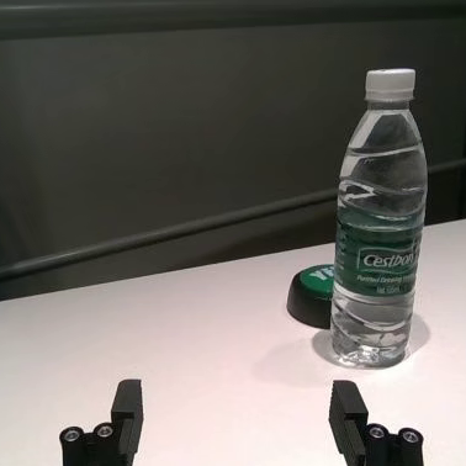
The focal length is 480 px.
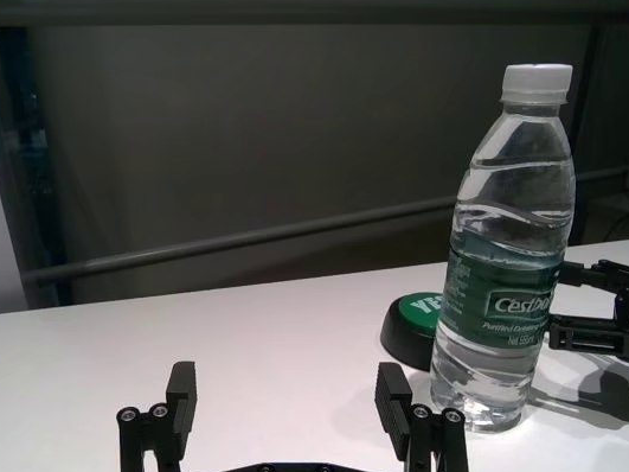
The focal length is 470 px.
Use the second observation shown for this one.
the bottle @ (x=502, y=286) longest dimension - 237 mm
